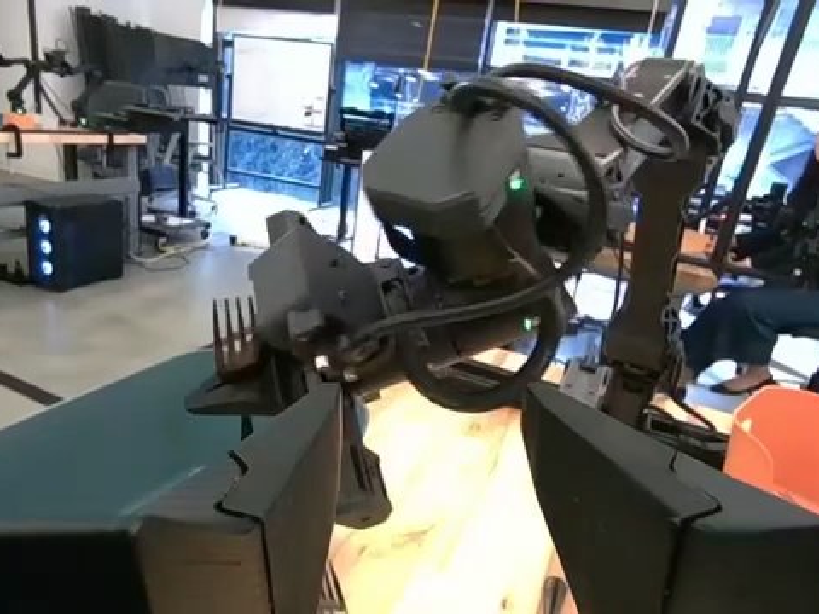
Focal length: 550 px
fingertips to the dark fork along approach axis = 7.2 inches.
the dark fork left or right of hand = Left.
